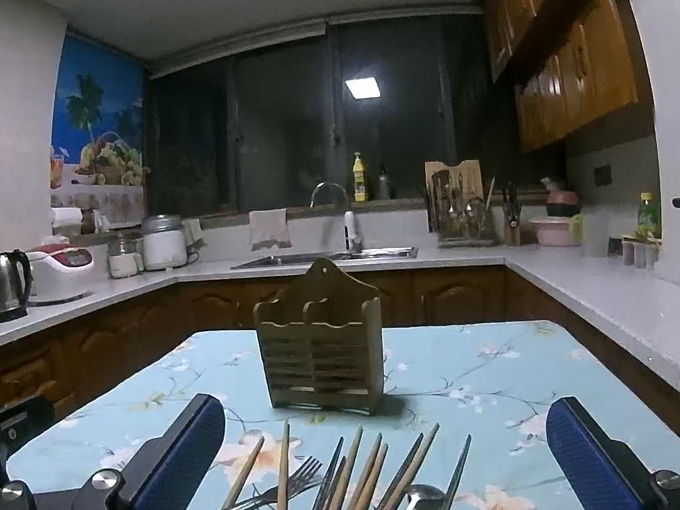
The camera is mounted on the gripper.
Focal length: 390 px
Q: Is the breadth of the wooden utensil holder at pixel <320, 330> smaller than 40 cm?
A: Yep.
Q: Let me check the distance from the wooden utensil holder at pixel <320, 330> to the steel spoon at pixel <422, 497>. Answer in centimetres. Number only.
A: 22.6
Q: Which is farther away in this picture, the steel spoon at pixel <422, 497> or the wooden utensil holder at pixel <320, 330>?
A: wooden utensil holder
